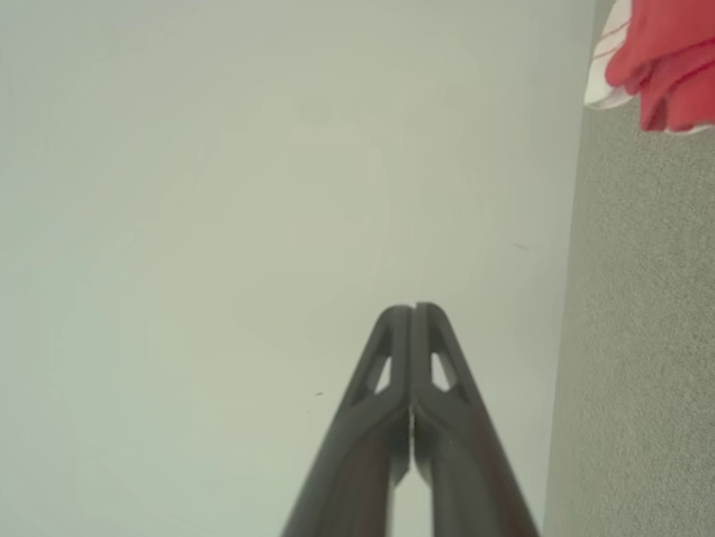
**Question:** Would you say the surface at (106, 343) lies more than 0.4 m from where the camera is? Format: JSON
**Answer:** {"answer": true}

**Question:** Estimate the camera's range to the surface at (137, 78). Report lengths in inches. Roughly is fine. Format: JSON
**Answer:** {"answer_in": 23}

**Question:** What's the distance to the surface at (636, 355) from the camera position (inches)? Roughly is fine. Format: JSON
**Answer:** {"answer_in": 12}

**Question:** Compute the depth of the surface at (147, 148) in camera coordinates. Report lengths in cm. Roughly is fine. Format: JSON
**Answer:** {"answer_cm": 59}

